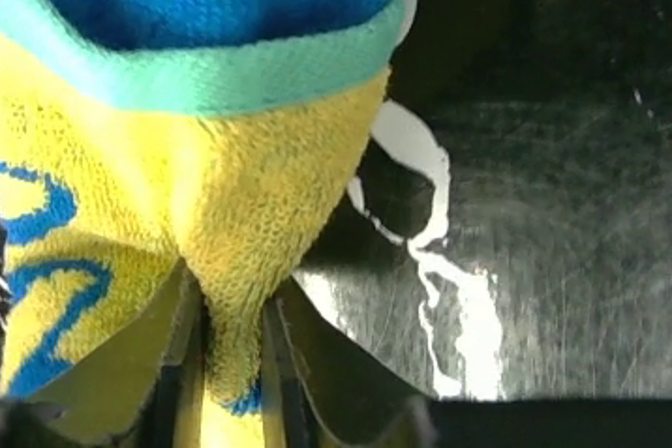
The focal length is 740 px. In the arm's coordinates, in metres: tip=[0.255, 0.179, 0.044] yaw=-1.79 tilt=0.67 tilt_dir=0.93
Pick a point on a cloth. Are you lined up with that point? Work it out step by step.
Cloth: pixel (175, 171)
Spot straight below the gripper: (319, 189)
Gap right in the picture ≈ 0.007 m (as if seen from straight overhead; perspective puts the point's pixel left of the landing spot)
Gap up in the picture ≈ 0.041 m
Picture right, in the arm's axes = (cos(yaw), sin(yaw)) = (cos(-1.79), sin(-1.79)) = (-0.217, -0.976)
Picture up, in the arm's axes = (-sin(yaw), cos(yaw)) = (0.976, -0.217)
Move = gap right * picture right + gap up * picture up = 0.007 * (-0.217, -0.976) + 0.041 * (0.976, -0.217) = (0.038, -0.016) m
Target = tip + move = (0.255, 0.179) + (0.038, -0.016) = (0.293, 0.163) m
Distance to move = sqrt(0.038^2 + (-0.016)^2) = 0.041 m
Lined up (within 0.02 m)? 0.041 >= 0.02, so no
